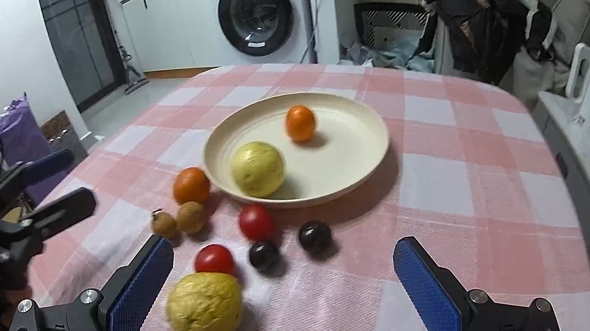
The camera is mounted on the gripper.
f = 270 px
**One statement says the yellow fruit at (204, 305) is right of the image centre; another says it is left. Which should be accepted, the second or the first?**
The second

**Advising a photographer using on-camera flash on two matching objects: which risks being overexposed, the yellow fruit at (204, 305) or the small orange at (301, 122)?**
The yellow fruit

**A puck slides from the yellow fruit at (204, 305) horizontally toward the right border of the image. Will it go over the image's central vertical line?**
Yes

**Were the photo printed and hung upside down on a wall, which of the small orange at (301, 122) or the yellow fruit at (204, 305) would be seen nearer the ceiling?**
The yellow fruit

